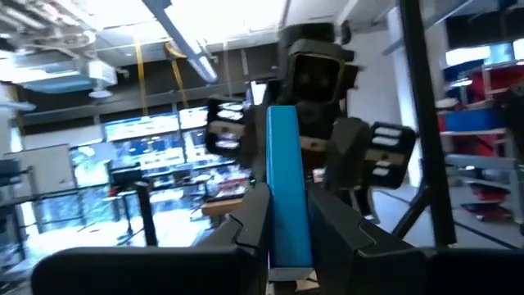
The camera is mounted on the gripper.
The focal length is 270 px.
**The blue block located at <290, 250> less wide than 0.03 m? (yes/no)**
Yes.

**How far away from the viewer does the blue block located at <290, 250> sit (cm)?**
8.8 cm.

